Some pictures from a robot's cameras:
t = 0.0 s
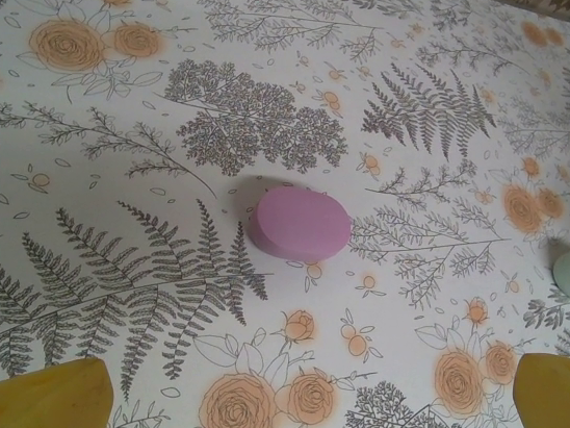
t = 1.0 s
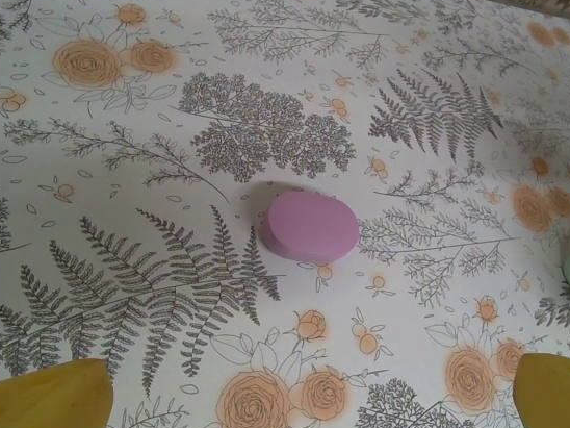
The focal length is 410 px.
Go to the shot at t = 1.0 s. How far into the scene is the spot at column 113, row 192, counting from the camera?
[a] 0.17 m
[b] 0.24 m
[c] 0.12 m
b
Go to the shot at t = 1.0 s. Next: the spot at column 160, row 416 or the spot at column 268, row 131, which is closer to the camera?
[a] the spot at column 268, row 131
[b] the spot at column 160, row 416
b
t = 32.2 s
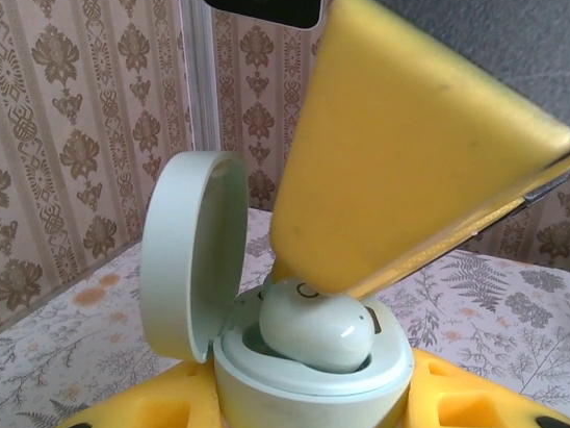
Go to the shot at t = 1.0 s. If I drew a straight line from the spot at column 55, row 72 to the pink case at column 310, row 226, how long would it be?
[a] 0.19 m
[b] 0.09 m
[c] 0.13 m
a
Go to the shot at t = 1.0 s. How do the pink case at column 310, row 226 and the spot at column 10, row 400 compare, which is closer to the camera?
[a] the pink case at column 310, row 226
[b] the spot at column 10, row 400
b
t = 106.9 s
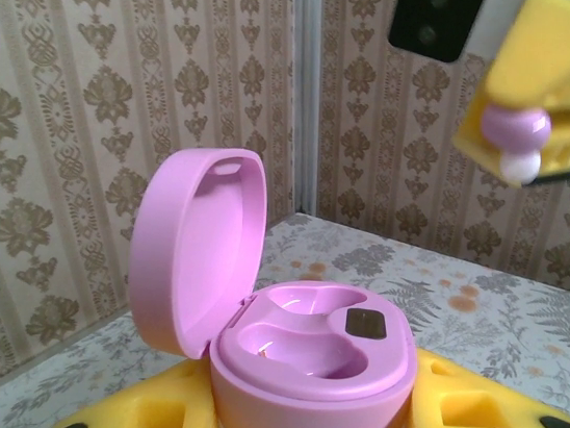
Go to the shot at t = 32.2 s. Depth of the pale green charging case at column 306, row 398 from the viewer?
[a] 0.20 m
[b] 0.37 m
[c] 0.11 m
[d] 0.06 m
d
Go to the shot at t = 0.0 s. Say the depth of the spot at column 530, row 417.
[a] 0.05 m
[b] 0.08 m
b
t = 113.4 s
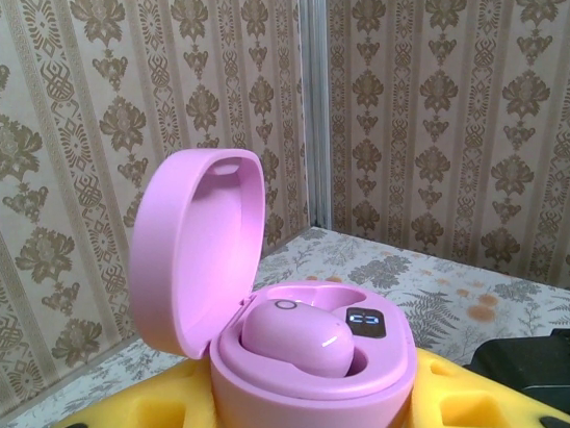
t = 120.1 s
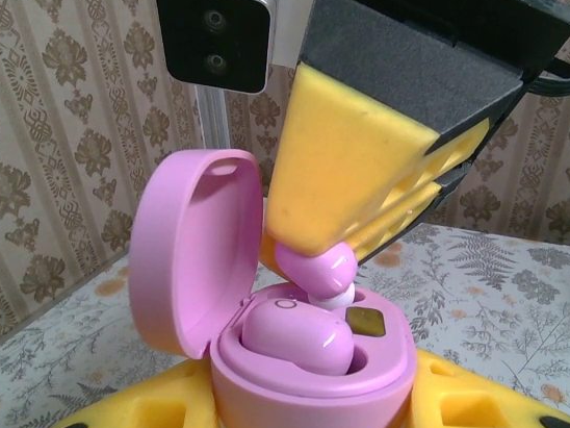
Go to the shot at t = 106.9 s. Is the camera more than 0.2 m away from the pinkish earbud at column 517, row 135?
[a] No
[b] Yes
a
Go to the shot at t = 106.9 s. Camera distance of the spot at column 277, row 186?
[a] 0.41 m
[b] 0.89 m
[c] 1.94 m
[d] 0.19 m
b
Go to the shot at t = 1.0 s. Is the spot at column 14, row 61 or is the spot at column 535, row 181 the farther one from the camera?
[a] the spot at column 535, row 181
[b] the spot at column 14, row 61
a
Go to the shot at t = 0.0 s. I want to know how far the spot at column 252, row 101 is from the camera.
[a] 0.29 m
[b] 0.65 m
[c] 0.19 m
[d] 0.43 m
a
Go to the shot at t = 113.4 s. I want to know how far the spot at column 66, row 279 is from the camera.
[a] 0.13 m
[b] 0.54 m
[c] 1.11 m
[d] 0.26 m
b
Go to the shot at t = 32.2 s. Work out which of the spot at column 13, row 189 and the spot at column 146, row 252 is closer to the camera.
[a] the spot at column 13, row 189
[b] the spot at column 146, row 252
b
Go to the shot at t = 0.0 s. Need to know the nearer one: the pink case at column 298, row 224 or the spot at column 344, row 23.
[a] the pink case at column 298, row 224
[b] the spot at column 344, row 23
a
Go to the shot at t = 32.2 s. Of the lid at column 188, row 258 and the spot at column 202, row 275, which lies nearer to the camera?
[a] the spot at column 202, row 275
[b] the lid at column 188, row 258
b
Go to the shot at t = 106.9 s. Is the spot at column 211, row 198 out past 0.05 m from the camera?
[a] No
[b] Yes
b
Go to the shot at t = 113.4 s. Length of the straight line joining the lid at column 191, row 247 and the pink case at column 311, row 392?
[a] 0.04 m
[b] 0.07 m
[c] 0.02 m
a
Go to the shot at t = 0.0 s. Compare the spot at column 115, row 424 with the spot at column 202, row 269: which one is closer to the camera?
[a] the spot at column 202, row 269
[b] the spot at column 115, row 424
b
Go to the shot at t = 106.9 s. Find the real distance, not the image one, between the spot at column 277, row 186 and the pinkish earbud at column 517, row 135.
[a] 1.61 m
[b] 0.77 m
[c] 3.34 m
b
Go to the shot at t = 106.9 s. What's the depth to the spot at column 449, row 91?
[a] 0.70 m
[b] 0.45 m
a
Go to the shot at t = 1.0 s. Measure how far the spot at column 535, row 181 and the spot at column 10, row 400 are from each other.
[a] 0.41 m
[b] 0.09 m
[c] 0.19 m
a
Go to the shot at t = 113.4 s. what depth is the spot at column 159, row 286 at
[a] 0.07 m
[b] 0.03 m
a
